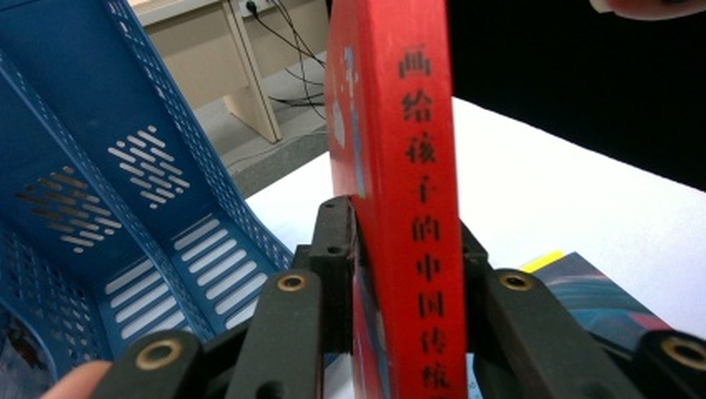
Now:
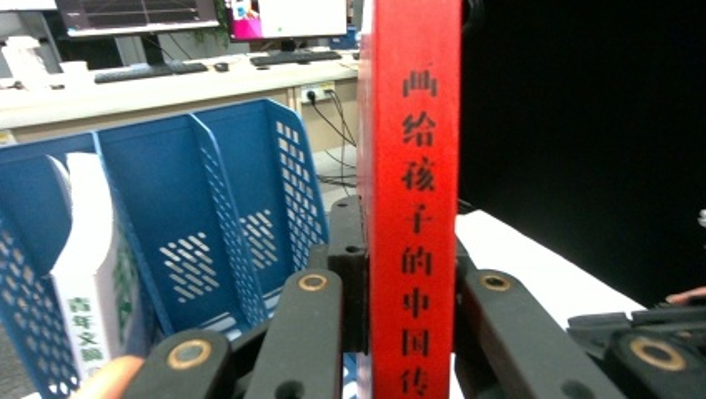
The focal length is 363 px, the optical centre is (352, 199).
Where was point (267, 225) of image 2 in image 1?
[158, 145]
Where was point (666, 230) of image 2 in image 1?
[653, 82]
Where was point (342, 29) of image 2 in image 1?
out of view
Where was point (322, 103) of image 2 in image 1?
[266, 15]
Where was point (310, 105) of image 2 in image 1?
[253, 19]
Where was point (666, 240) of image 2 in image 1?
[653, 93]
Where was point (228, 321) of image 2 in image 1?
[149, 263]
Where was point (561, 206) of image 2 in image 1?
[540, 80]
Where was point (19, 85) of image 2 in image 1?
out of view
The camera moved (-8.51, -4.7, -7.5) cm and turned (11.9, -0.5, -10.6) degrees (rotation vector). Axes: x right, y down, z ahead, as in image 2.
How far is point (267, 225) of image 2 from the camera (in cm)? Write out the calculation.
In image 1: (158, 145)
Lens distortion: small
Corrected for the turn = (158, 145) rotated by (-11.9, 0.5, 10.6) degrees = (172, 187)
Shift in x = 172 - 267 = -95 px
Pixels from centre = 172 - 352 = -180 px
Depth = (focal length · move right - pixels from centre · move ahead) / shift = (363 · (-8.51) - (-180) · (-7.5)) / (-95) = (-3089.13 - 1350) / (-95) = -4439.13 / (-95) = 46.7 cm
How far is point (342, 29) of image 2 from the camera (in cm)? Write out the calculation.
In image 1: out of view, so can't triangulate
Estimated depth ≈ 192.3 cm
